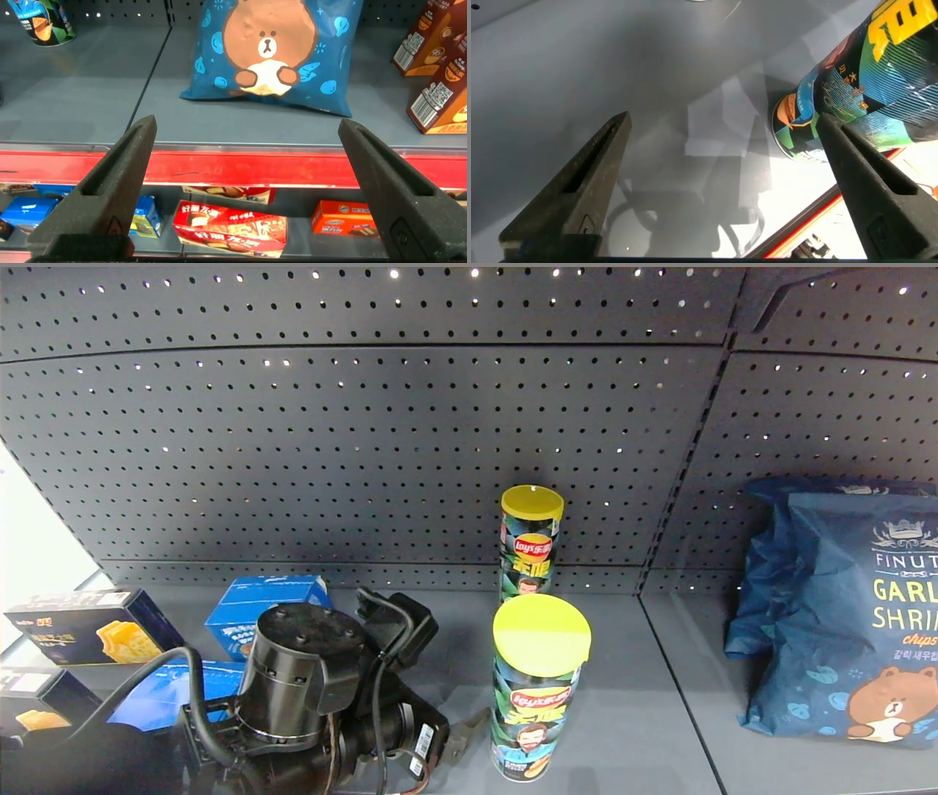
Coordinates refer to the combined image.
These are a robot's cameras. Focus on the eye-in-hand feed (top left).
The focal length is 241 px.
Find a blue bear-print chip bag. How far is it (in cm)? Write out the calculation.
Pixel: (273, 50)
Edge pixels: (197, 41), (350, 58)
Span in pixels = √((350 − 197)² + (58 − 41)²) = 154 px
Actual span ≈ 16.1 cm
Depth = focal length × actual span ÷ span in pixels = 241 × 16.1 ÷ 154 = 25.2 cm
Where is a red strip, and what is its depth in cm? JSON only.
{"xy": [241, 167], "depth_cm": 27.2}
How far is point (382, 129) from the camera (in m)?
0.293
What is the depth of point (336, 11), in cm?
22.2
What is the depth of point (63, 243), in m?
0.060
